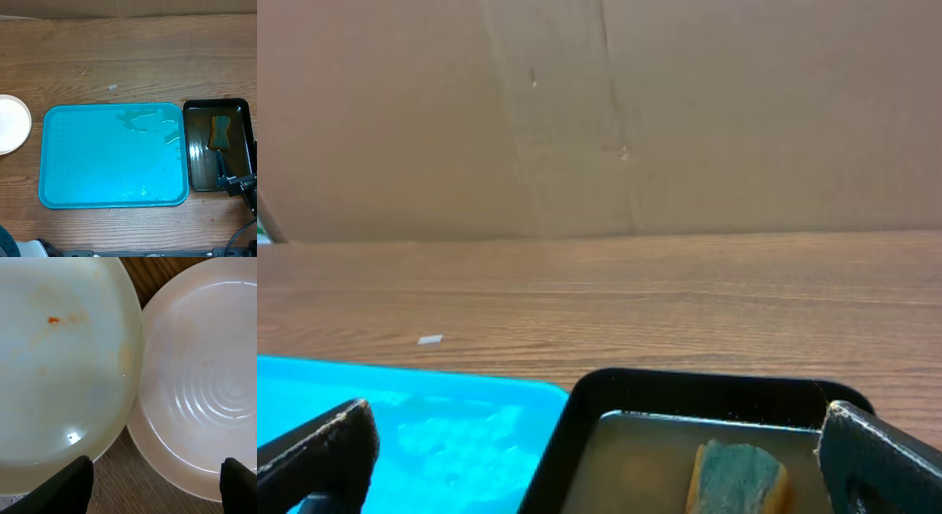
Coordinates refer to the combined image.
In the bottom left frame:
How far would the fingers have to move in a straight line to touch the white plate at 242,379 (cm)? Answer: About 13.3 cm
State the up/down offset of the pale yellow-green plate at 20,358 from the gripper's pointing line in the gripper's frame. Use cm. Answer: 1.6 cm up
By how much should the gripper move forward to bring its tips level with the pale yellow-green plate at 20,358 (cm)? Answer: About 9.3 cm
Could you work out how far sideways the hand needs to shift to line up with the pale yellow-green plate at 20,358 (cm)? Answer: 10.1 cm to the left
